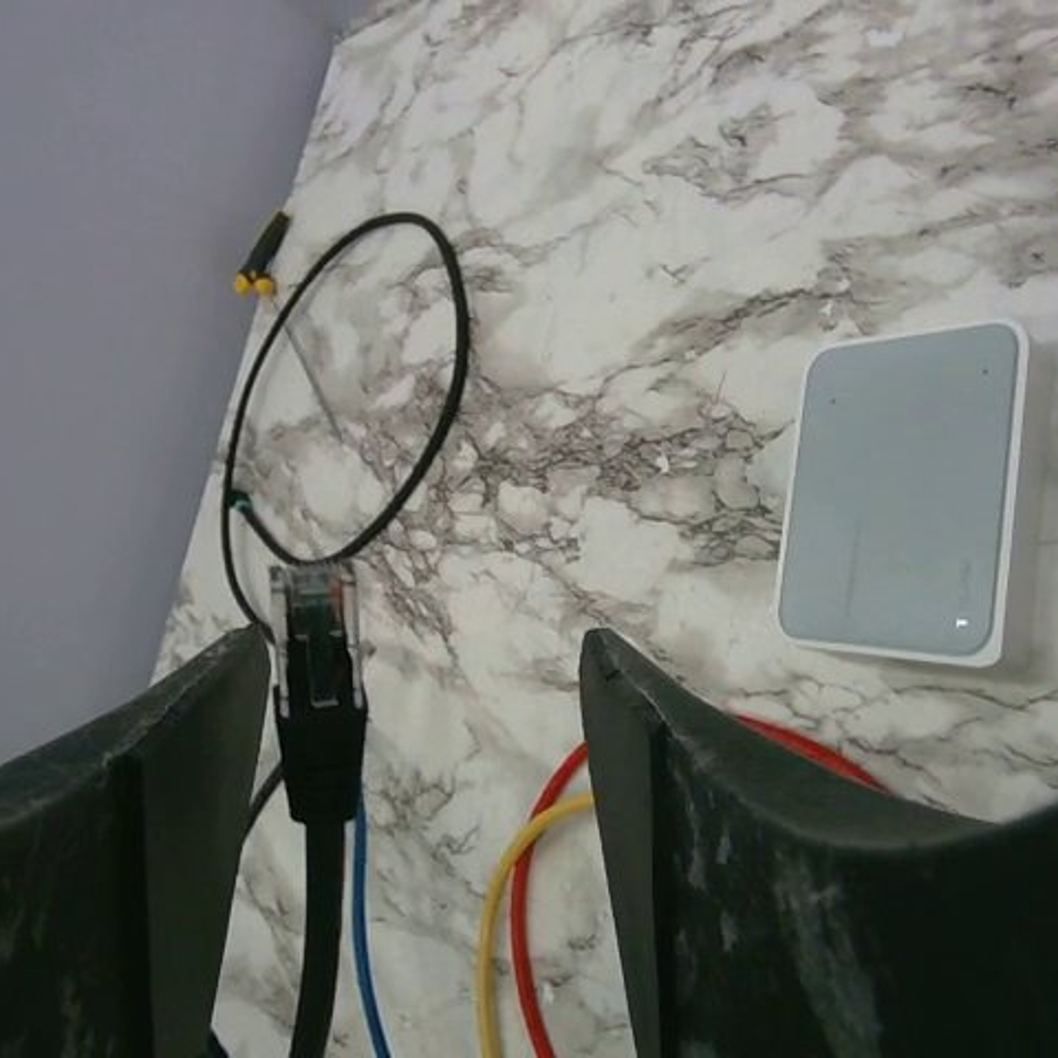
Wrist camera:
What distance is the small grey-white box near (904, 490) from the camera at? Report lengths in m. 0.261 m.
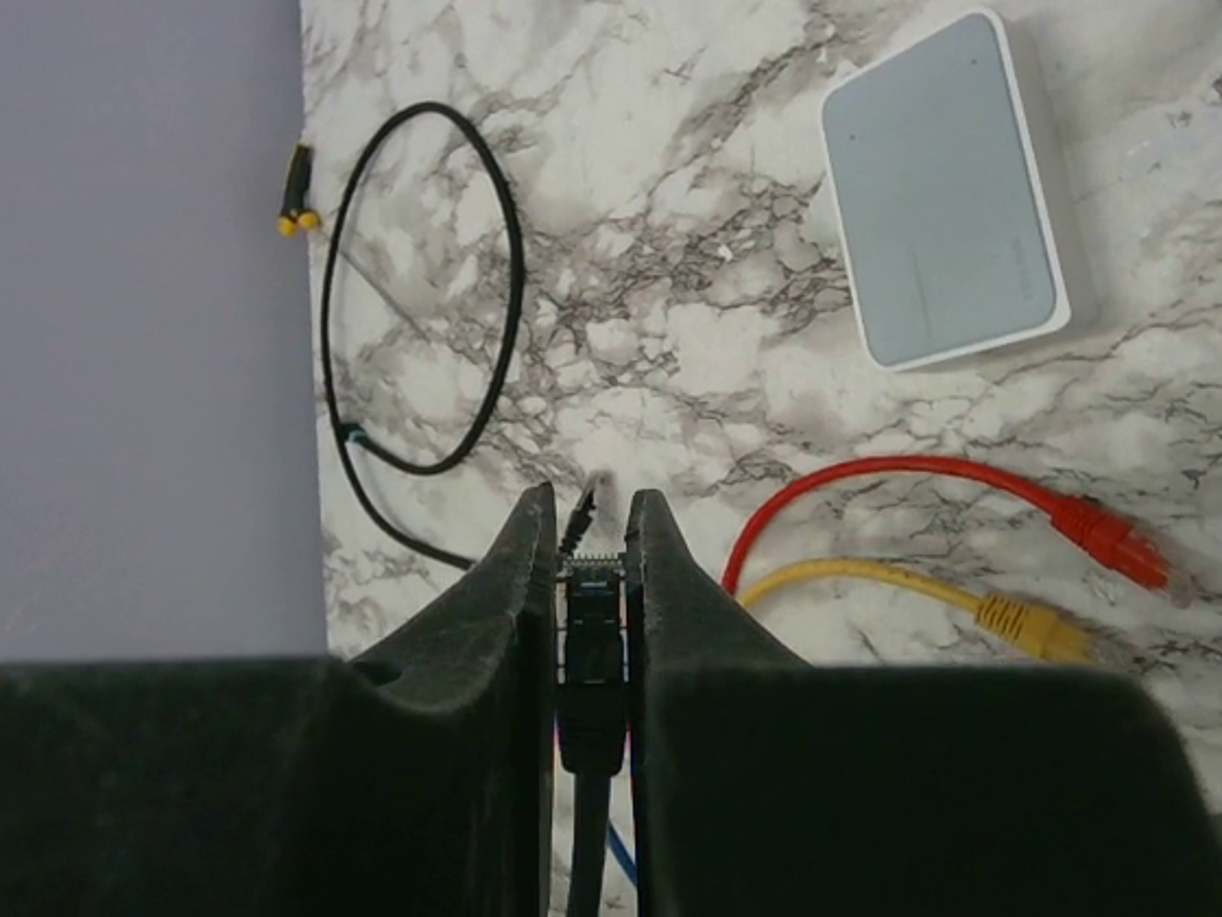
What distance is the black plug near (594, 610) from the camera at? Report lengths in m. 0.123 m.
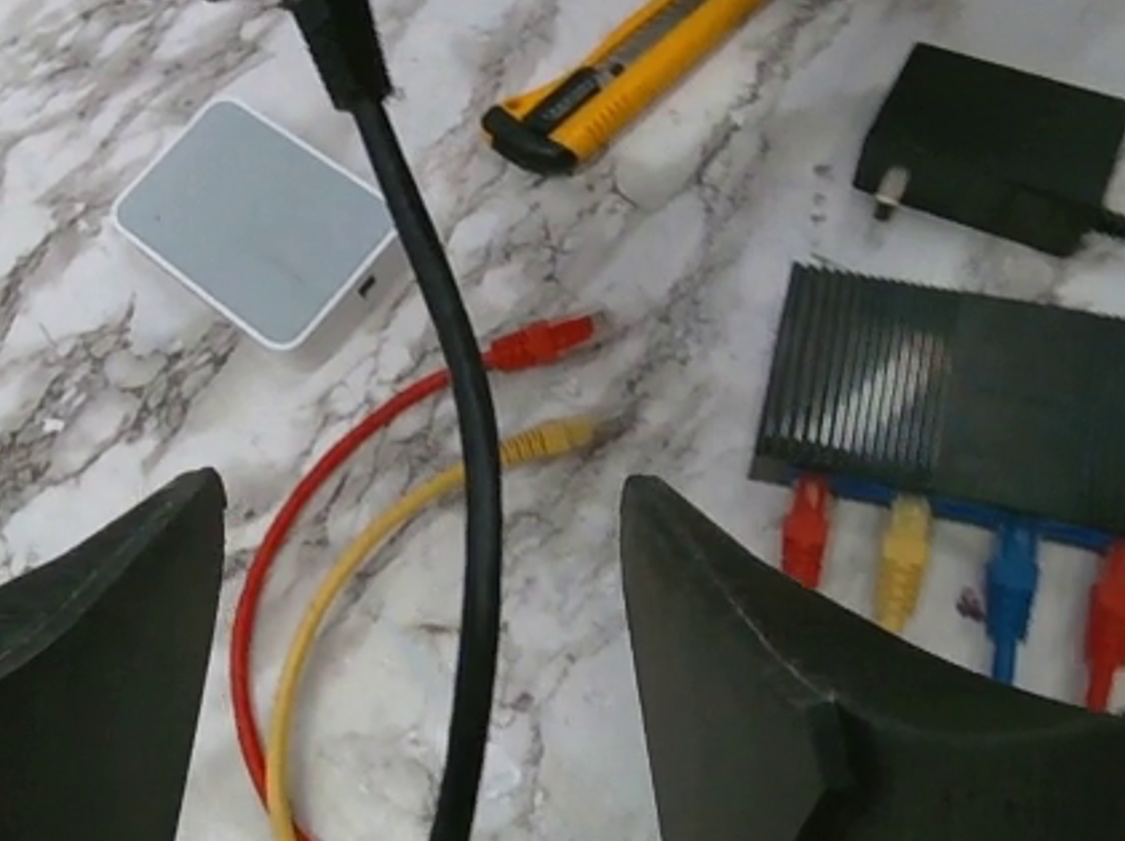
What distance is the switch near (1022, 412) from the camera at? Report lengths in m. 0.301 m.
